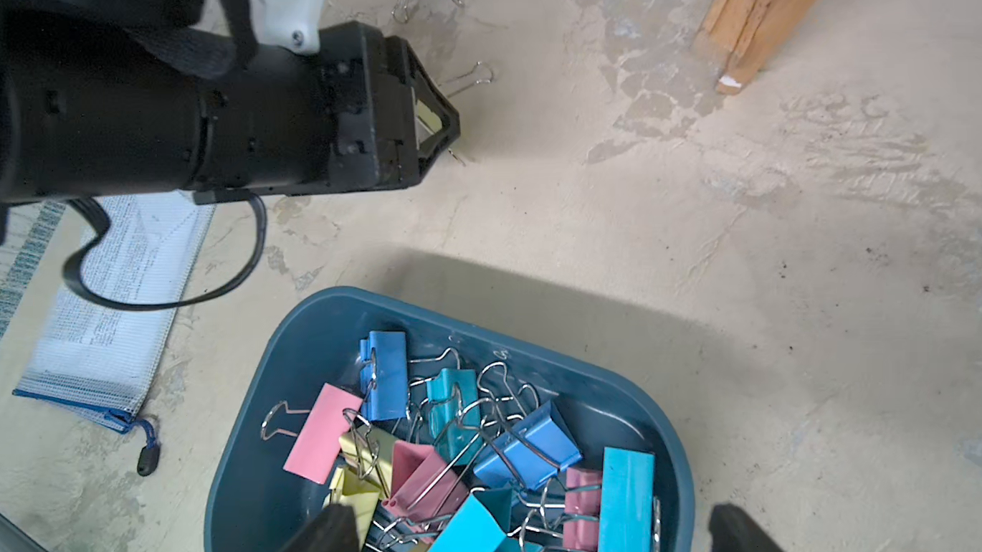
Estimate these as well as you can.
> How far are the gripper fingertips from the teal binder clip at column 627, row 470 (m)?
0.153
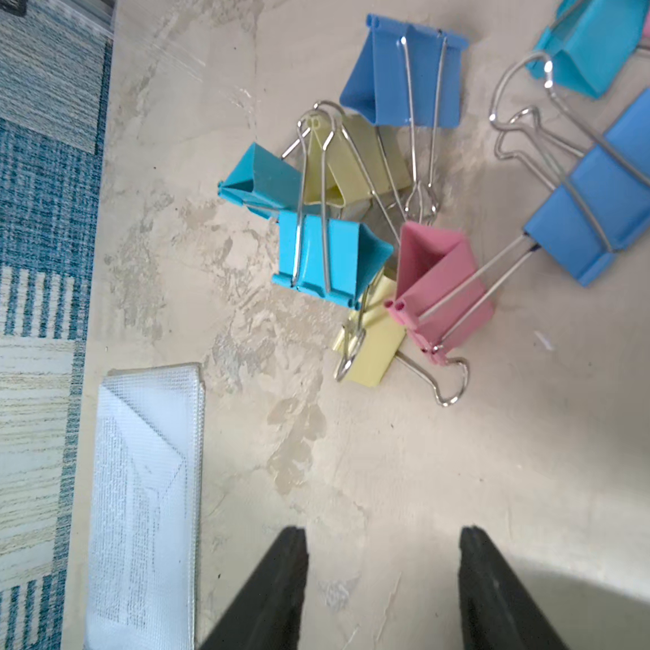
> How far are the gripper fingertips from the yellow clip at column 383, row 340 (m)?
0.099
